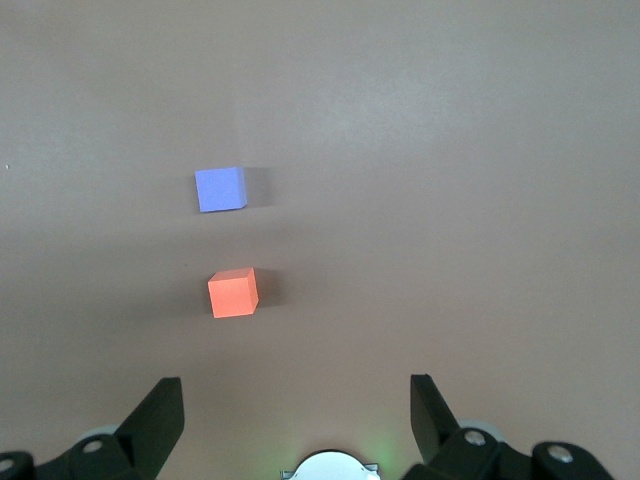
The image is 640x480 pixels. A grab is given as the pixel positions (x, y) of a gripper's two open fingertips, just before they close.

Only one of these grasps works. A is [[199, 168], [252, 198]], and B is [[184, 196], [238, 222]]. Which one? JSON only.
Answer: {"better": "A", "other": "slips"}

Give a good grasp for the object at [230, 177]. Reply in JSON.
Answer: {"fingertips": [[218, 217], [223, 159]]}

